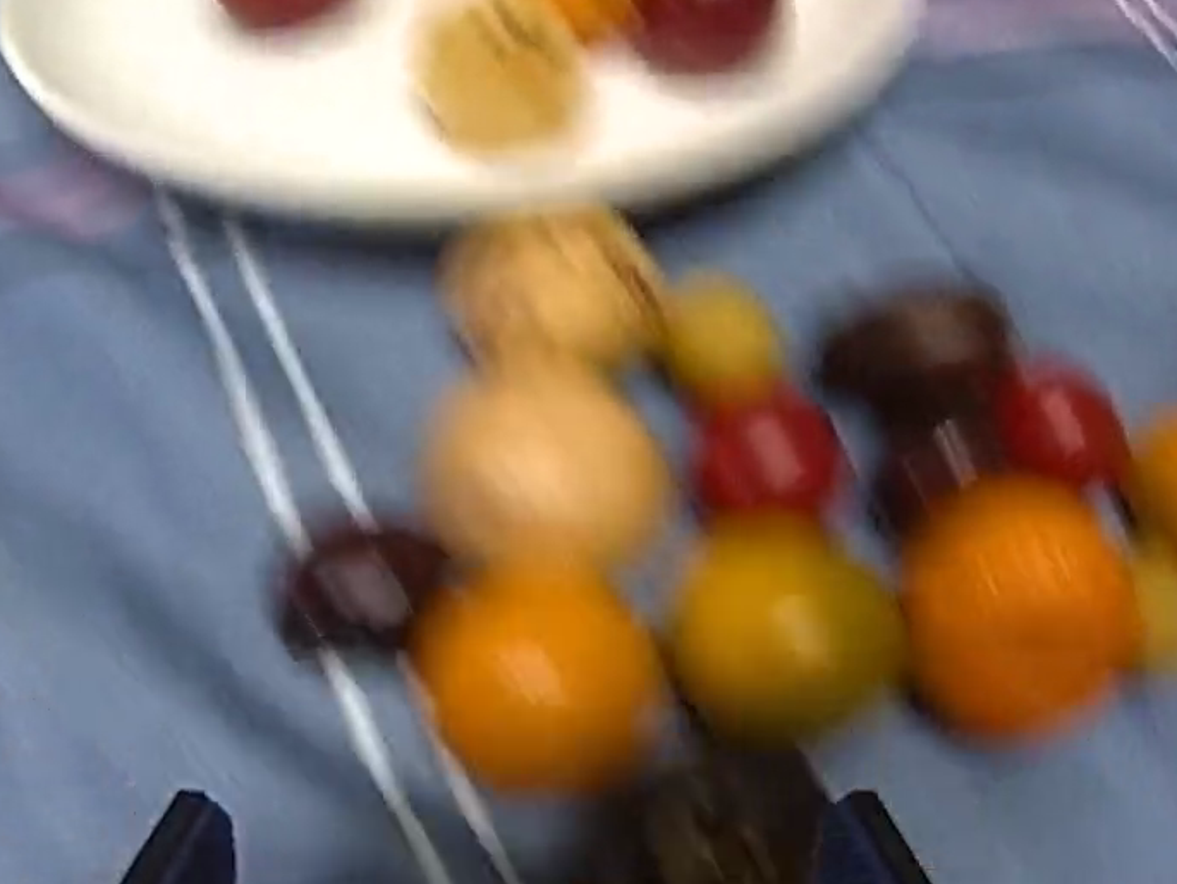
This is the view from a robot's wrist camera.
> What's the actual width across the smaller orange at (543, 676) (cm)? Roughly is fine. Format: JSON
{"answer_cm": 4}
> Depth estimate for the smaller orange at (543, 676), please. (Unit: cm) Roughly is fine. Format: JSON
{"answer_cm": 16}
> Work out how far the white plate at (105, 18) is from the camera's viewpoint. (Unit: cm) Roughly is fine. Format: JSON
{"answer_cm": 25}
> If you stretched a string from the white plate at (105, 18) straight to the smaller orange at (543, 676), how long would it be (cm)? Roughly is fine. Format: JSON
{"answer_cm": 22}
